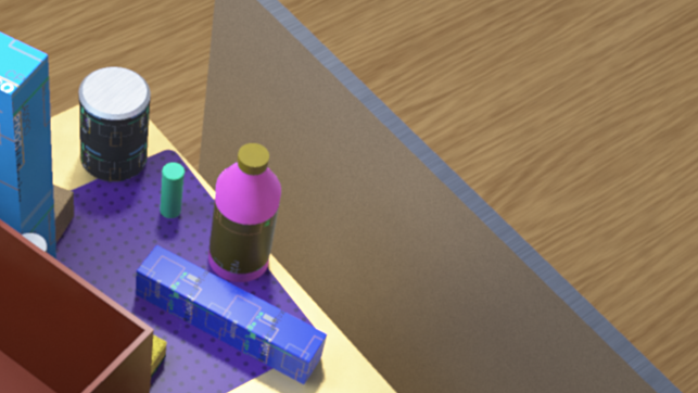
Give me the direct distance from the spot at column 529, row 312 to the can at column 114, row 124. Roughly is fine.
Answer: 0.5 m.
Under 3 m from the camera, the can at column 114, row 124? (yes/no)
Answer: Yes.
what is distance of the spot at column 205, row 326 to the camera
Roughly is fine.
Answer: 1.3 m.
I want the one farther from the camera, the spot at column 273, row 220 or the spot at column 605, row 275.
Answer: The spot at column 605, row 275.
Let me know the depth of the spot at column 442, row 208. Roughly is fine.
Answer: 1.4 m.
Determine the distance from the spot at column 273, row 220 to the spot at column 605, row 275. Roughly is fine.
Answer: 1.3 m.
